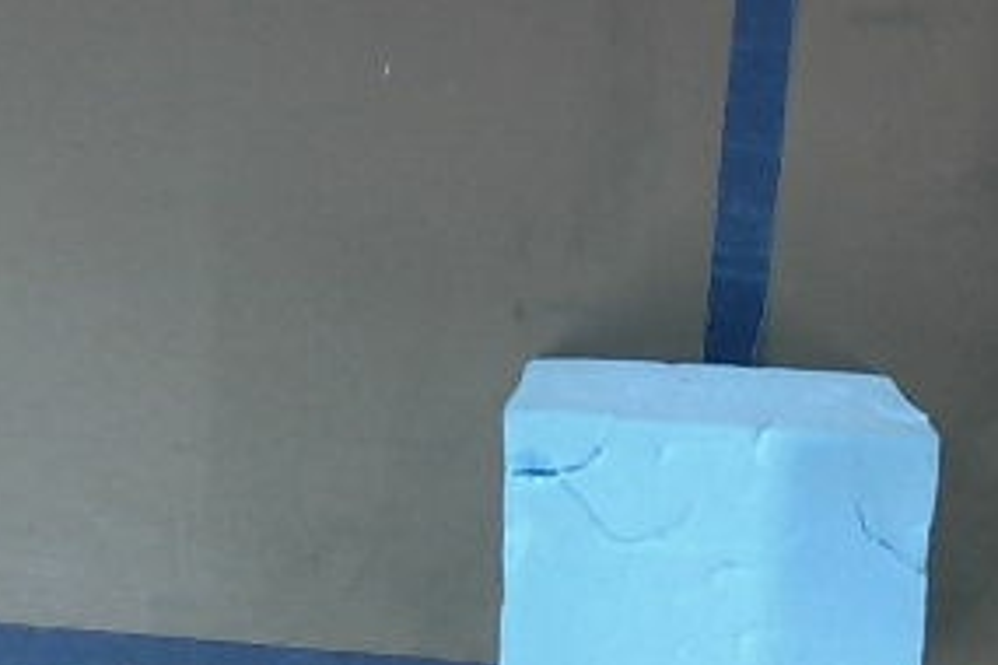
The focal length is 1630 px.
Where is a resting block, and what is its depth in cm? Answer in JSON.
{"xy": [719, 526], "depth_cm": 23.1}
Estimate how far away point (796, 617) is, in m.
0.23
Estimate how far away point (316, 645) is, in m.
0.30
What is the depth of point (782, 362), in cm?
28.5
